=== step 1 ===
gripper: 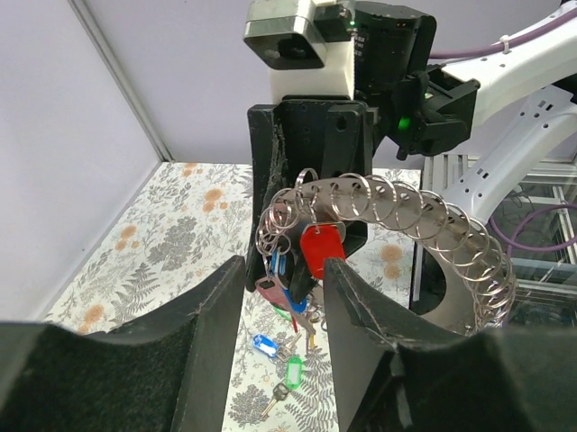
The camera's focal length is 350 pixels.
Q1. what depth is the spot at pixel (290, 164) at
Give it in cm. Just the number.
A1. 24.1

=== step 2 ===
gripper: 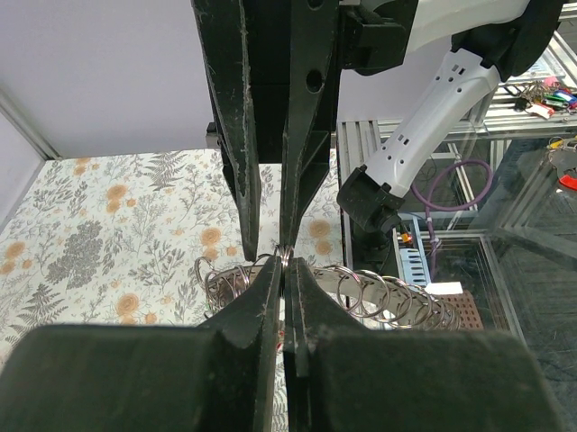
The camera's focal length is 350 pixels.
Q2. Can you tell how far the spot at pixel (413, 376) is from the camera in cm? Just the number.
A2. 3.1

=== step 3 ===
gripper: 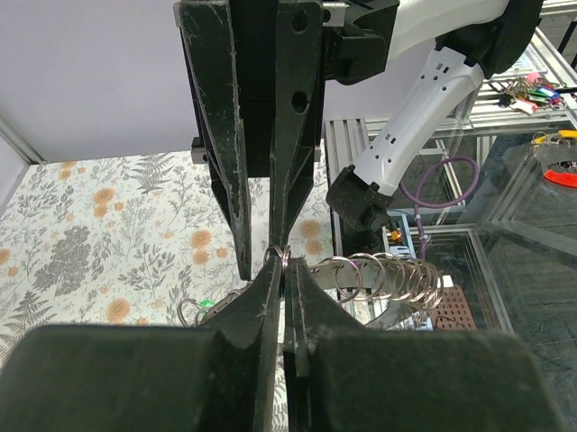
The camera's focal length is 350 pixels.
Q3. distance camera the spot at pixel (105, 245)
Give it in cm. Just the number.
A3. 66.5

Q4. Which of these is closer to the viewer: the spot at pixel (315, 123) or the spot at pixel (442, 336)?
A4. spot at pixel (442, 336)

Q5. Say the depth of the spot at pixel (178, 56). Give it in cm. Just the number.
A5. 67.8

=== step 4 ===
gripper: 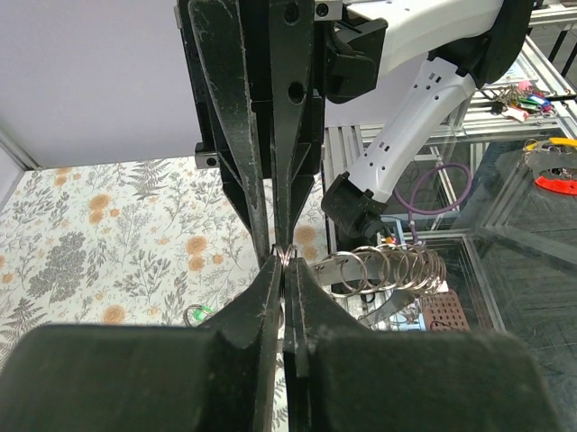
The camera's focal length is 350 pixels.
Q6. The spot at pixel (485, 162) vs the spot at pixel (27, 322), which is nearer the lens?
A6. spot at pixel (27, 322)

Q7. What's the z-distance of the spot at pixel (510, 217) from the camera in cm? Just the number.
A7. 62.6

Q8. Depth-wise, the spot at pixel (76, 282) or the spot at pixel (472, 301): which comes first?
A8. spot at pixel (472, 301)

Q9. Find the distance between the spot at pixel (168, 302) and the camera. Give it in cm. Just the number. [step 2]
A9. 58.3

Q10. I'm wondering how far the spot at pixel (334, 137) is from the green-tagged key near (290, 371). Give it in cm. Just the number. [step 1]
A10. 43.3

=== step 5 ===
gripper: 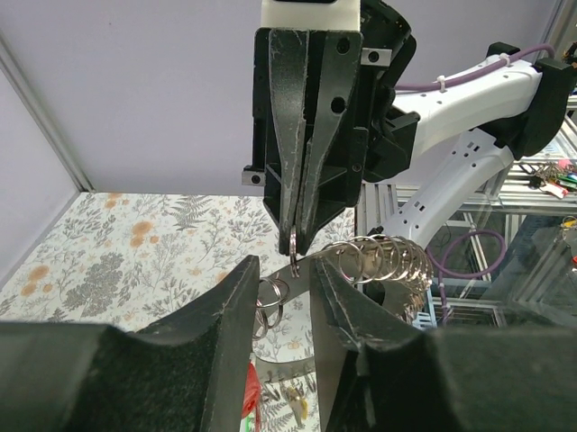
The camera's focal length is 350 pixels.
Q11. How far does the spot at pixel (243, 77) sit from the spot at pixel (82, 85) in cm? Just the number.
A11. 35.9

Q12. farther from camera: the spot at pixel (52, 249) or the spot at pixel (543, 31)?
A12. spot at pixel (52, 249)

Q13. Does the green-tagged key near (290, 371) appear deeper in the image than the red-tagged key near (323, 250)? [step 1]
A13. Yes.

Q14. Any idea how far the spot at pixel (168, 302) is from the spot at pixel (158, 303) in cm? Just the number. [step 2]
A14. 1.9

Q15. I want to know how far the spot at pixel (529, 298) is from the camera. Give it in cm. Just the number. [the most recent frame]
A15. 107.0

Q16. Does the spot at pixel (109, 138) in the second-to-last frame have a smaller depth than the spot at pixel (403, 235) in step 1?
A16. No.

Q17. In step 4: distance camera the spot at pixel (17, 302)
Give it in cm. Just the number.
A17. 61.6

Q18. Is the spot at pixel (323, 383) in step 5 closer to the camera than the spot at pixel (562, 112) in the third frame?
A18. Yes.

